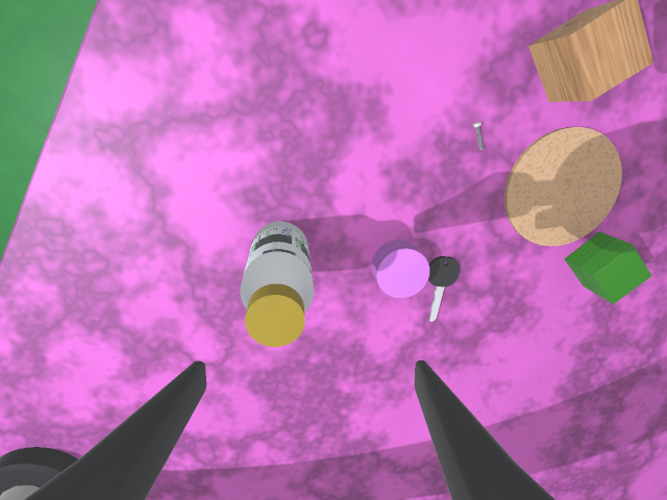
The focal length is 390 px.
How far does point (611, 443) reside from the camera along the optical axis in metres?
0.41

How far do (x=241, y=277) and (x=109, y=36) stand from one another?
0.18 meters

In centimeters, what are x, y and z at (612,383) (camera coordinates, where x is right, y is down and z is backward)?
(27.2, 13.1, -38.2)

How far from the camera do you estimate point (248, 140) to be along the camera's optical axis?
0.27m

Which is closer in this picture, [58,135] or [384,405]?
[58,135]

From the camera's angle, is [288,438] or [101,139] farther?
[288,438]

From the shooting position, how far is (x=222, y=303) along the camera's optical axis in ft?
1.02

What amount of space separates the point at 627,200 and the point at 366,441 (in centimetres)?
30.9

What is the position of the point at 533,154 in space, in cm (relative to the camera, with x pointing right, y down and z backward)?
(14.8, -7.1, -29.1)

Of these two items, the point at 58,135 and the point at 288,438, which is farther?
the point at 288,438

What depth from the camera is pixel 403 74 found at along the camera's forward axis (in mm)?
266

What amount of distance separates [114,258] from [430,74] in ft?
0.86

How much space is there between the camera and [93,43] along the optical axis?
0.793 feet

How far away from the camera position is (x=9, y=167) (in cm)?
90.5

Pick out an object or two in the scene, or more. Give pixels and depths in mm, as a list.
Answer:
- cube (592, 52): 234 mm
- bottle (277, 284): 203 mm
- key (442, 279): 320 mm
- bolt (478, 134): 281 mm
- coaster (563, 185): 302 mm
- block (608, 267): 294 mm

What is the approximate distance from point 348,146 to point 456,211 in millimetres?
99

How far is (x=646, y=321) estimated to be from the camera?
0.36 meters

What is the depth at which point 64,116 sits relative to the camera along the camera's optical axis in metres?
0.25
